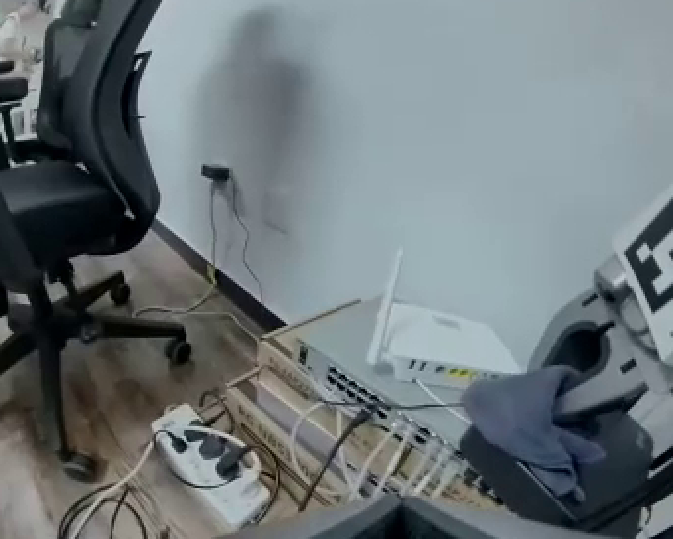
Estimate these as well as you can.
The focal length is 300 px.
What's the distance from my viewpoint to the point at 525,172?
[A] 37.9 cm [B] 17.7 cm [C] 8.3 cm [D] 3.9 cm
[A] 37.9 cm
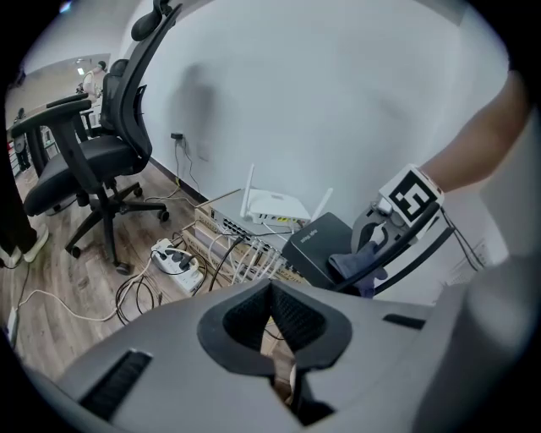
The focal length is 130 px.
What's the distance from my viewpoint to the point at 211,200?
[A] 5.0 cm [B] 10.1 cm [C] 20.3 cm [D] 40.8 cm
[D] 40.8 cm
